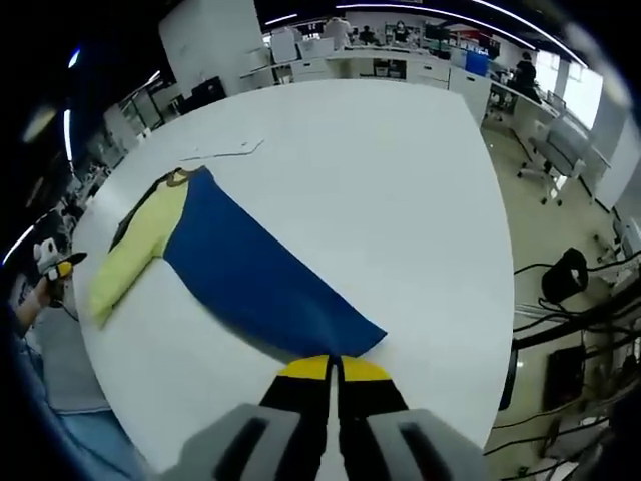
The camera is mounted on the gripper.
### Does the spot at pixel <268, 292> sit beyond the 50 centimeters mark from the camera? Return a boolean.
false

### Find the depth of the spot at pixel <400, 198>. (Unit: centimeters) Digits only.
25

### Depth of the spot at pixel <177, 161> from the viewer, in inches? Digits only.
17

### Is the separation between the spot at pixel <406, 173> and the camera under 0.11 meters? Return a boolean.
false

